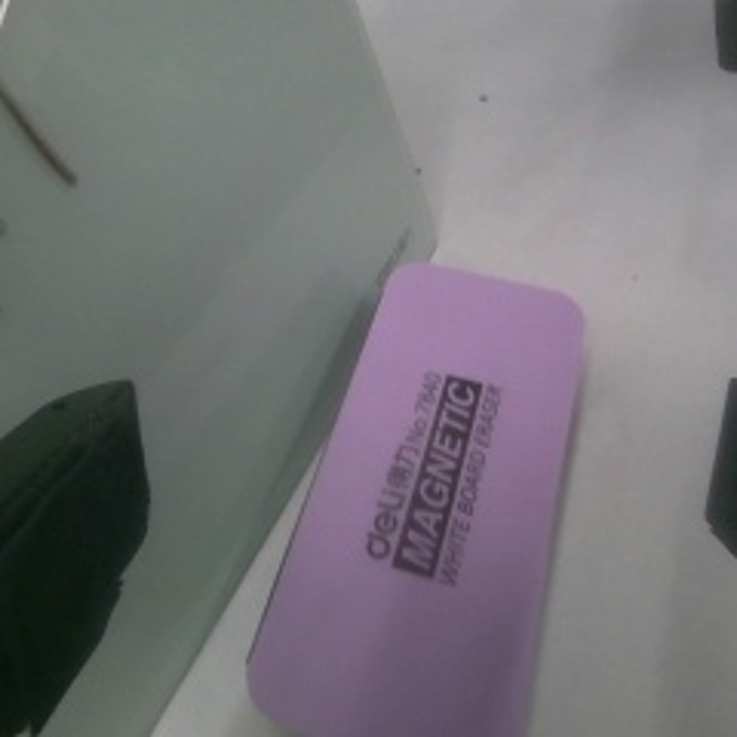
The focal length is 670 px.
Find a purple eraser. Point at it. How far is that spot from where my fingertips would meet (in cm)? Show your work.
Where the fingertips would meet: at (416, 413), depth ≈ 11.4 cm
Purple eraser: at (394, 652), depth ≈ 12.5 cm
Ahead = object depth − fingertip depth = 12.5 − 11.4 = 1.1 cm
Right of the fingertips ≈ -0.3 cm
Down from the fingertips ≈ 4.6 cm
Total distance = √(ahead² + right² + down²) = √(1.1² + (-0.3)² + 4.6²) = 4.7 cm
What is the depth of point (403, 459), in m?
0.14
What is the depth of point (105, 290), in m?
0.11
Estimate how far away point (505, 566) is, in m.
0.13
